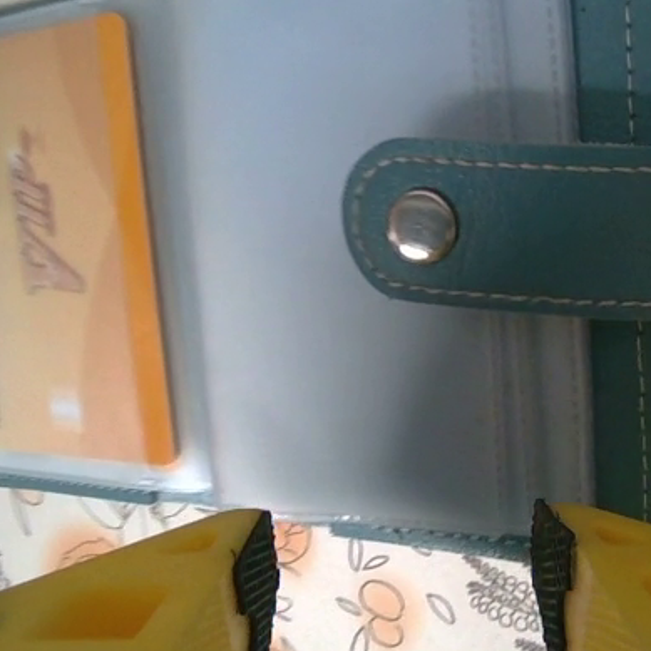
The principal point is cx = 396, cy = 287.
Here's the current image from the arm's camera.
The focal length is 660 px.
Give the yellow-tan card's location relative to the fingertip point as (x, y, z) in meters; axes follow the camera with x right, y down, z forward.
(-0.073, -0.071, 0.033)
